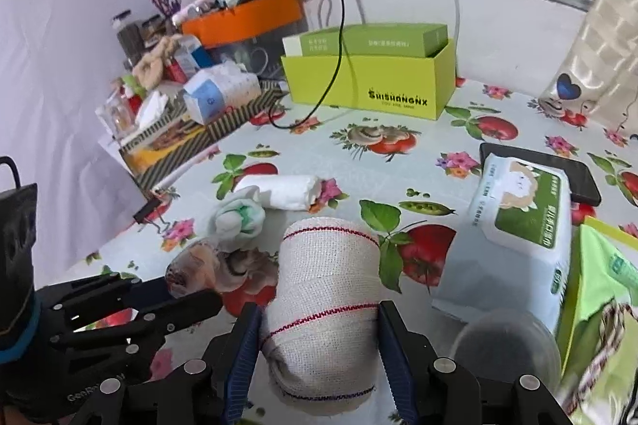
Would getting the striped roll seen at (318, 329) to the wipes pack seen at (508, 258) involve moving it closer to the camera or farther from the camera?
farther

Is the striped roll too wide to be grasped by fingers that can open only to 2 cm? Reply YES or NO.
YES

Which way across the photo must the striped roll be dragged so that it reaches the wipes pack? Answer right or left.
right

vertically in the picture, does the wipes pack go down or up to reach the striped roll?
down

